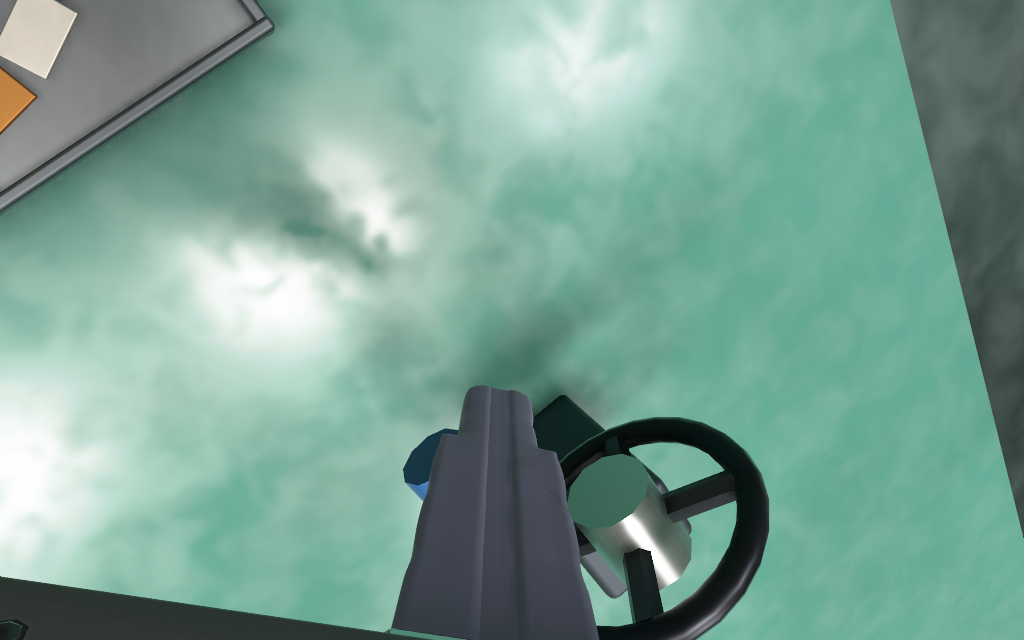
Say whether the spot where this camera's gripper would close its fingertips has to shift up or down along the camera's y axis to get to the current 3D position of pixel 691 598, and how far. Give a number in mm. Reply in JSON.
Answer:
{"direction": "down", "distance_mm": 61}

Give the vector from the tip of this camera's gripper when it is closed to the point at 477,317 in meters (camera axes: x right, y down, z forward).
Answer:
(-0.014, -0.036, 0.146)

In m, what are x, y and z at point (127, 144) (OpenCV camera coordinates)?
(-0.169, -0.077, 0.267)

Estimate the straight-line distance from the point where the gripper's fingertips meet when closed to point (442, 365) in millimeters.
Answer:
151

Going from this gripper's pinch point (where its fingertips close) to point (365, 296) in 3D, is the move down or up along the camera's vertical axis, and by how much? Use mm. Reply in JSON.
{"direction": "up", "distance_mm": 47}

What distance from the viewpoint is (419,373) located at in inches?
13.70

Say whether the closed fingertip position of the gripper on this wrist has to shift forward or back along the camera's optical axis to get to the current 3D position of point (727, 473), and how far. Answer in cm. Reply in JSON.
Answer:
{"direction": "forward", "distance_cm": 3.3}

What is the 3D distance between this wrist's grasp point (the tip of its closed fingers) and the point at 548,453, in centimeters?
5.0

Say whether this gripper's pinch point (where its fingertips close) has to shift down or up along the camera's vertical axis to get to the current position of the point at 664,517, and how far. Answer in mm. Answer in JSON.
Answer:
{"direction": "down", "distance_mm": 43}

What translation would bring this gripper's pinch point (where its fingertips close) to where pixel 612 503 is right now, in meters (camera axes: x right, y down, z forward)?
(0.045, 0.037, 0.030)

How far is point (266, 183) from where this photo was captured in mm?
292

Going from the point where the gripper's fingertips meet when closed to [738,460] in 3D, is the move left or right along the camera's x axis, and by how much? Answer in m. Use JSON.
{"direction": "right", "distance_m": 0.096}

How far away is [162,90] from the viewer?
0.252 metres

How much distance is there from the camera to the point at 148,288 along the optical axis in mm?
286

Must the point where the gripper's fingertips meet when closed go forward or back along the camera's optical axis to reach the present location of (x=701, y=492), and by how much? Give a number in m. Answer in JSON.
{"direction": "forward", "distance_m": 0.034}

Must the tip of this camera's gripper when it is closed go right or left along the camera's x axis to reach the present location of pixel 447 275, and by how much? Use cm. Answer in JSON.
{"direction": "left", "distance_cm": 3.0}

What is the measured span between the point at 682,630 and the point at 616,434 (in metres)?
0.101

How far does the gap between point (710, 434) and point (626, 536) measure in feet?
0.194

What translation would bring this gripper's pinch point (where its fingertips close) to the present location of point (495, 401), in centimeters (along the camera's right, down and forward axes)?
(0.1, -0.9, -1.6)

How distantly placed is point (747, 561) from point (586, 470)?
7.2 centimetres
